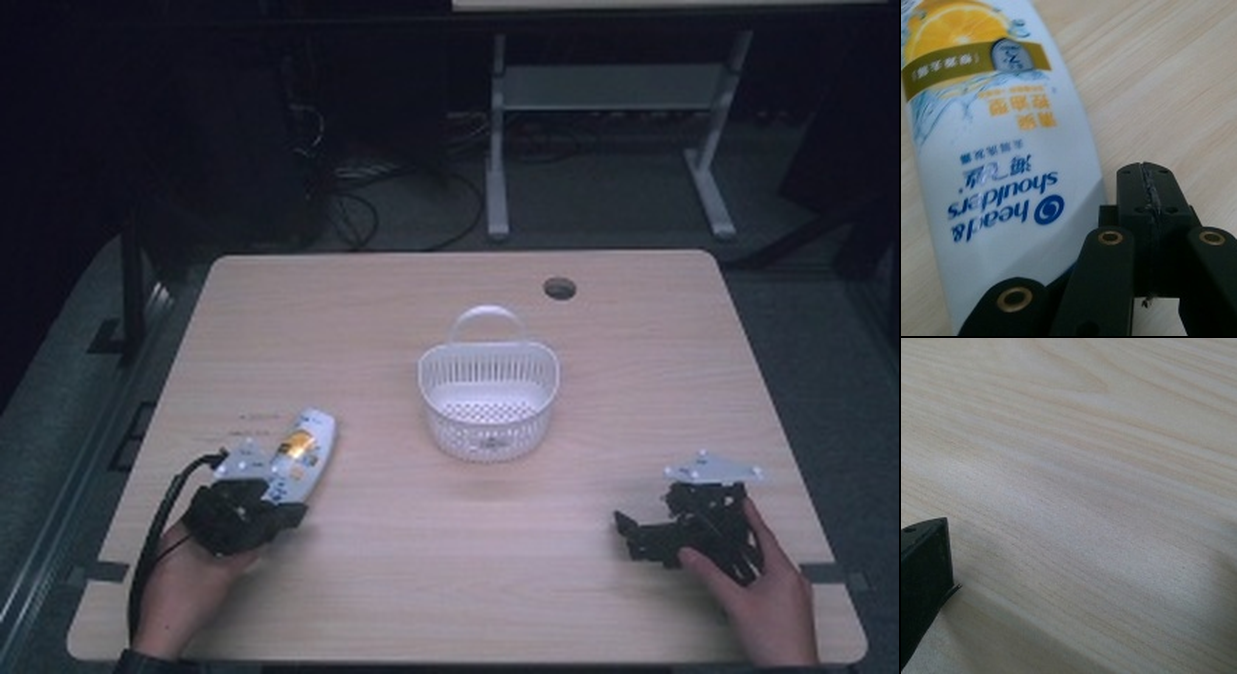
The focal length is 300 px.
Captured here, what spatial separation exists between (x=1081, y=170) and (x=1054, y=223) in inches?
0.94

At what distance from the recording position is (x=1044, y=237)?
0.10 metres

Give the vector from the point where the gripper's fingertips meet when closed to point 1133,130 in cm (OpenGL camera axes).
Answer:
(0.3, 2.4, -2.6)

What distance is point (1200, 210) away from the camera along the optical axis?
0.12 meters

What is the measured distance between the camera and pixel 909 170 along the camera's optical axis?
0.14 meters

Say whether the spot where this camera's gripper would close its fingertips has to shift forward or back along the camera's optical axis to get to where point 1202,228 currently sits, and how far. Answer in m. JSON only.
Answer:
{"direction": "back", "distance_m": 0.040}

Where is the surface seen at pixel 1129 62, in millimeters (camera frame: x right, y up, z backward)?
(31, 53, -149)

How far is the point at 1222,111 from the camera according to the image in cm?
13.8

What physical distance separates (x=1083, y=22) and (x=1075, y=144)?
7.5 cm

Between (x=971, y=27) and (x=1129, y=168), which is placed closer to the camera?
(x=1129, y=168)

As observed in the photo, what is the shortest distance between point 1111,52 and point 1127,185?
0.09 meters

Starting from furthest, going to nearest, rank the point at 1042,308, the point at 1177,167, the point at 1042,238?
the point at 1177,167
the point at 1042,238
the point at 1042,308

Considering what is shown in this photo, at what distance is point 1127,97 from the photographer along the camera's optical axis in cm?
14.2

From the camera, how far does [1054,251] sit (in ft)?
0.30

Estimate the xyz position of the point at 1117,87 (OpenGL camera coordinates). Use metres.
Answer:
(0.023, 0.039, -0.144)

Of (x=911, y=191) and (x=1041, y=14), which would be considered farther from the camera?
(x=1041, y=14)

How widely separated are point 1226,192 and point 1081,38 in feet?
0.34

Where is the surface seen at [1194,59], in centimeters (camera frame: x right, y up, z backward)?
(6.4, 5.6, -14.8)

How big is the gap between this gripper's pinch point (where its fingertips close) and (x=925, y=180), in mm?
79

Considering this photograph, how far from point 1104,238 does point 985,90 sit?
0.255 ft

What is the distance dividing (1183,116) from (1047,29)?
77 mm

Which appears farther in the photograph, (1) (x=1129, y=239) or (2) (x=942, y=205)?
(2) (x=942, y=205)

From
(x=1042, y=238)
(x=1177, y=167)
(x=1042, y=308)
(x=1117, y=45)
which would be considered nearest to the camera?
(x=1042, y=308)

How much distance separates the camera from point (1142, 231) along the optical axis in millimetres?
76

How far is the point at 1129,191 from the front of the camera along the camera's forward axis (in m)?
0.09

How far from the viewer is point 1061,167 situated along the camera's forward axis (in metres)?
0.12

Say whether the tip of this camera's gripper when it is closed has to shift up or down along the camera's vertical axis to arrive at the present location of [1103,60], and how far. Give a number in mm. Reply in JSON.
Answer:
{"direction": "up", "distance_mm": 61}
